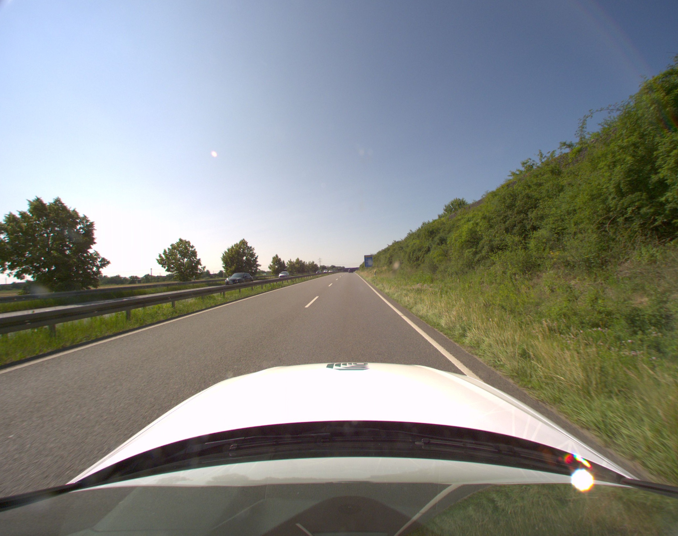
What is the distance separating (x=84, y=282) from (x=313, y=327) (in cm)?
2269

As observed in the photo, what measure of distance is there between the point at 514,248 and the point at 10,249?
29910mm

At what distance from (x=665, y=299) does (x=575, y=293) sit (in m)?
1.93

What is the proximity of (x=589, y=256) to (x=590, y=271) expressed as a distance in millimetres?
411

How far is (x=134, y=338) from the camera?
5.88 meters

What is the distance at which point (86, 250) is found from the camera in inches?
731

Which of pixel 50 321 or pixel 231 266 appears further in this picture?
pixel 231 266

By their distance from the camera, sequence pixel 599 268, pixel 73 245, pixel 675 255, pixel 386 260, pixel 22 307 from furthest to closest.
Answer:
pixel 386 260 → pixel 73 245 → pixel 22 307 → pixel 599 268 → pixel 675 255

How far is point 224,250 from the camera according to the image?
47.8 m

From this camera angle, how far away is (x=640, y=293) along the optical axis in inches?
215

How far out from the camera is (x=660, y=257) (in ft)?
18.7

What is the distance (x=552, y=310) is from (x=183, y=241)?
37527 millimetres

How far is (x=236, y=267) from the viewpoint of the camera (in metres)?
46.8

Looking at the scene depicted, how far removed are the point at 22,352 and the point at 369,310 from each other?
831cm

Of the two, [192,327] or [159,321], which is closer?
[192,327]

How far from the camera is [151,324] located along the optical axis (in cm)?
734

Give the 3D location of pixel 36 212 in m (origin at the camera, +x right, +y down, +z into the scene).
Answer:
(-21.09, -3.65, 17.43)

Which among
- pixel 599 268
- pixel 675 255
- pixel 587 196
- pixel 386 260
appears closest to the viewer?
pixel 675 255

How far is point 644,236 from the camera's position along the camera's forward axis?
6469 millimetres

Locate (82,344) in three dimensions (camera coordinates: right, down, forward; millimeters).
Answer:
(-5644, 1671, 5484)

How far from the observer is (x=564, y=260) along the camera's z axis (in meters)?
7.87

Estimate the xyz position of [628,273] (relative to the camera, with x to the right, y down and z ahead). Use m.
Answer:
(6.74, 0.16, 6.01)
